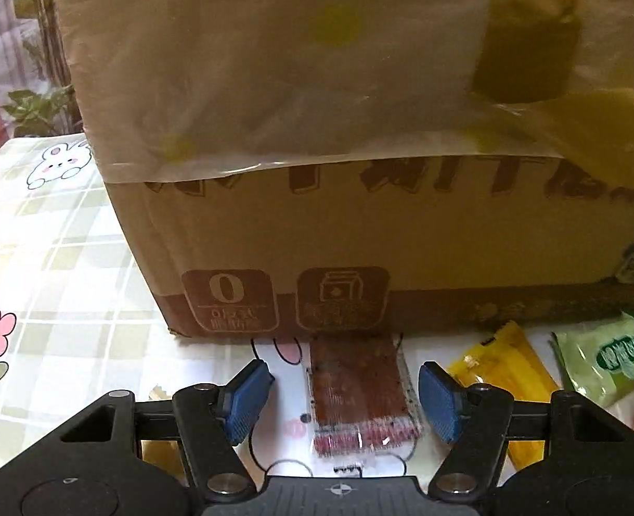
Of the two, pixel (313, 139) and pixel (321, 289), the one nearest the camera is pixel (313, 139).
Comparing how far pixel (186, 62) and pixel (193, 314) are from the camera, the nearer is pixel (186, 62).
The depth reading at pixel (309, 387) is 17 cm.
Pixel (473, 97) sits 9 cm from the camera.
